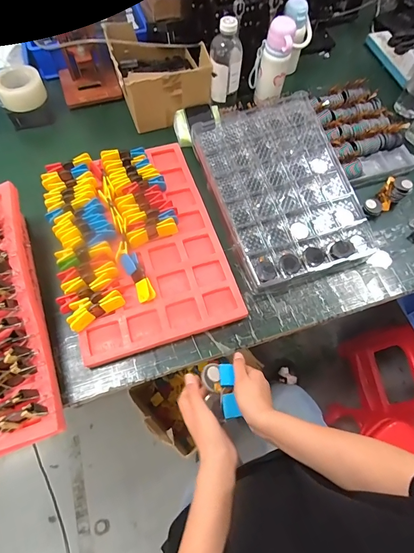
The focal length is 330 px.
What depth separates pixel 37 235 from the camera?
31.71 inches

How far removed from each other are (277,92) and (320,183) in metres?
0.345

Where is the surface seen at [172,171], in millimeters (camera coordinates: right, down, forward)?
(-89, -266, 836)

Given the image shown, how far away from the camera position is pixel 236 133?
81.1 cm

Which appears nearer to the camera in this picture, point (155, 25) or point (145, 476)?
point (155, 25)

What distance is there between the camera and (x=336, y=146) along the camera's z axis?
2.757ft

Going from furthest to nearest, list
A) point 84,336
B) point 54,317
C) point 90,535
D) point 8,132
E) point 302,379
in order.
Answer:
1. point 302,379
2. point 90,535
3. point 8,132
4. point 54,317
5. point 84,336

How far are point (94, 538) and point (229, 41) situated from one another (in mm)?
1572

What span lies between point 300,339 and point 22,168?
118.4 cm

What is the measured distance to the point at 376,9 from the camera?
3.844 ft

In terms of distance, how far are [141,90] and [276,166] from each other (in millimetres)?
386

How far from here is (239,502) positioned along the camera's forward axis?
0.388 metres

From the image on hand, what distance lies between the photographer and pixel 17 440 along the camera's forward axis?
52.9 cm

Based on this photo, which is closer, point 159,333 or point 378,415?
point 159,333

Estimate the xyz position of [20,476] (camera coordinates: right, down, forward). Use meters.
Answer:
(-0.688, 0.735, 1.211)

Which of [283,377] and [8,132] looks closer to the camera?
[8,132]

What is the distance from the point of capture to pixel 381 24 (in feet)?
3.829

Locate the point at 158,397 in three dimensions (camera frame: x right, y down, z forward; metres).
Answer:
(-0.185, 0.460, 1.248)

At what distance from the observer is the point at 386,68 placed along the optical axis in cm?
107.8

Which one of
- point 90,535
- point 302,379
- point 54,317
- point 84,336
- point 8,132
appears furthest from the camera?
point 302,379

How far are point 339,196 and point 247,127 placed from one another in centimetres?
28.3

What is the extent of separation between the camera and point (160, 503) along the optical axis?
48.13 inches

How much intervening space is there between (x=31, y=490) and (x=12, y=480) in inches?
3.07
